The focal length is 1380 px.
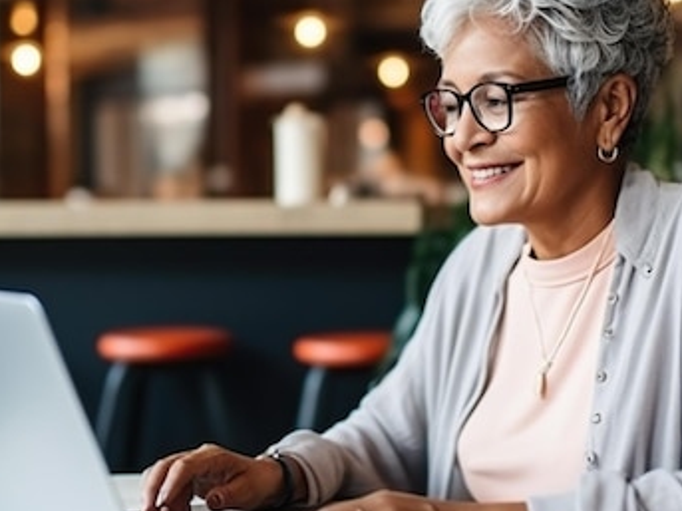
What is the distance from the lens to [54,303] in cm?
401

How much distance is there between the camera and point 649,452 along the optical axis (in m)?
1.36

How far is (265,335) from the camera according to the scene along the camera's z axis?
3.89 meters

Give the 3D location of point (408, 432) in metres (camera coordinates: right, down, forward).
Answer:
(0.08, 0.21, 1.65)

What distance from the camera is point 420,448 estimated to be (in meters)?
1.66

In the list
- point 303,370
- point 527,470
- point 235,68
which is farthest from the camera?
point 235,68

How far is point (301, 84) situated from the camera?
9.54 m

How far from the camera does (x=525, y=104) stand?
1.43m

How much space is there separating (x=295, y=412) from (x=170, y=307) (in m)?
0.47

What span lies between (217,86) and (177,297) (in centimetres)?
578

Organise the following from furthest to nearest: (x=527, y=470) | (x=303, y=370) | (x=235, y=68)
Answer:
(x=235, y=68) → (x=303, y=370) → (x=527, y=470)

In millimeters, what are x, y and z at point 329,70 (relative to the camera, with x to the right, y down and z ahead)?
(-83, -1283, 9546)

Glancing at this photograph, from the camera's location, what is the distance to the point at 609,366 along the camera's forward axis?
1.38 metres

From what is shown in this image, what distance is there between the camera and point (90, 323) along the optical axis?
13.1 ft

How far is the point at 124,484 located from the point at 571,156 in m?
0.63

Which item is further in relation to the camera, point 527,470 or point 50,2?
point 50,2

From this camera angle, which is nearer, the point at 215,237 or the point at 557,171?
the point at 557,171

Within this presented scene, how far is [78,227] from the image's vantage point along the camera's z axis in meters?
3.61

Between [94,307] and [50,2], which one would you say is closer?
[94,307]

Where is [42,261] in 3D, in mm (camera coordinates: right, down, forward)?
(-863, 17, 3996)

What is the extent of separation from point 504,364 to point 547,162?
24 centimetres

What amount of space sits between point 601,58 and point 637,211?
0.54ft

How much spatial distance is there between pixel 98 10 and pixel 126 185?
134 cm
